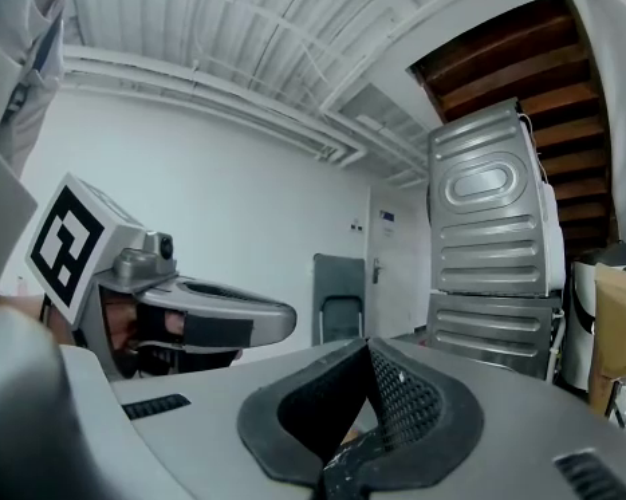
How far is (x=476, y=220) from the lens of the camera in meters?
0.613

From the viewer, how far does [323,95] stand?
65.70 inches

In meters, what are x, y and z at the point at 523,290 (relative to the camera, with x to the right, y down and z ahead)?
(0.683, 0.149, 0.438)

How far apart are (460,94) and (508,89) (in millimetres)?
365

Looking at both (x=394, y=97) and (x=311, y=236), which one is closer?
(x=394, y=97)

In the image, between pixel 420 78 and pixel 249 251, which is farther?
pixel 249 251

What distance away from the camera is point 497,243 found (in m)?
0.533

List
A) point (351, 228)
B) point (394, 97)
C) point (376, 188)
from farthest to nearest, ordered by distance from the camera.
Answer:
1. point (376, 188)
2. point (351, 228)
3. point (394, 97)

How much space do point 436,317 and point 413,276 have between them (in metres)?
2.355

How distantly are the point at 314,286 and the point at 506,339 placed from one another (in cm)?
157.0

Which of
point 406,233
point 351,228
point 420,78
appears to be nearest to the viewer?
point 420,78

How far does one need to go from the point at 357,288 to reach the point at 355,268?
0.217m

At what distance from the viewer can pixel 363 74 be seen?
1134 millimetres

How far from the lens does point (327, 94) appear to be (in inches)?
64.44

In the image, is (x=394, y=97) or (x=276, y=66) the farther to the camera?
(x=276, y=66)

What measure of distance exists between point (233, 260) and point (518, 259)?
188.9 cm

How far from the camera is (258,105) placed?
1.574 meters

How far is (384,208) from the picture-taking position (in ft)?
8.670

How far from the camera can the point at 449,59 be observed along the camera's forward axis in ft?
2.811

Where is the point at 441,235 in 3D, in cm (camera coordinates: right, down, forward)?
(54.8, -6.1, 74.9)

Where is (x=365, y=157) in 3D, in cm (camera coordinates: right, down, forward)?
(67.2, -127.1, 253.3)

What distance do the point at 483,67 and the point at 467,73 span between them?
0.125 metres

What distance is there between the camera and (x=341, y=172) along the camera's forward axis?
234.6 centimetres
